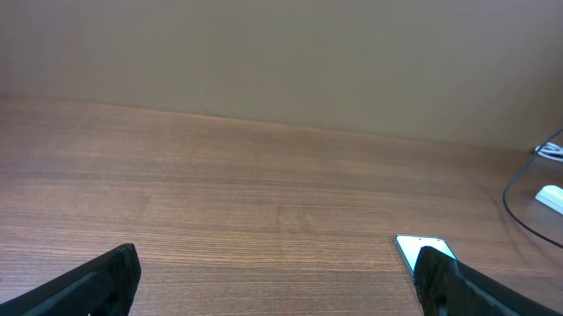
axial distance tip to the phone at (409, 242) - 8.0 in.
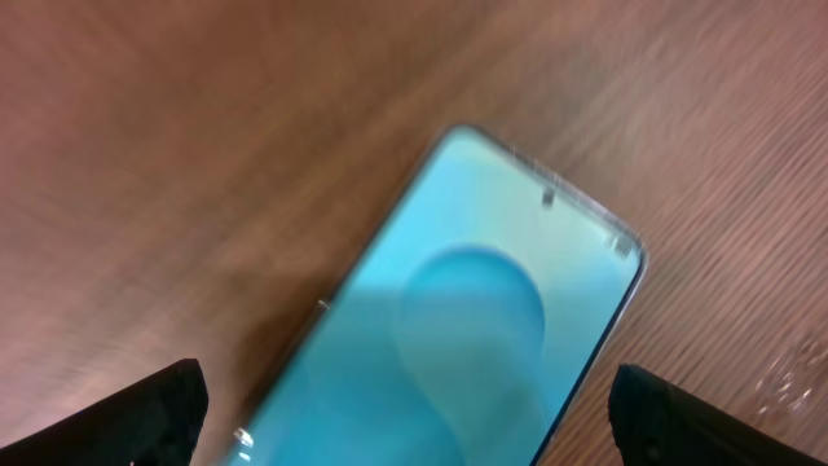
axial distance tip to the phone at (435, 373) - 0.7 in.
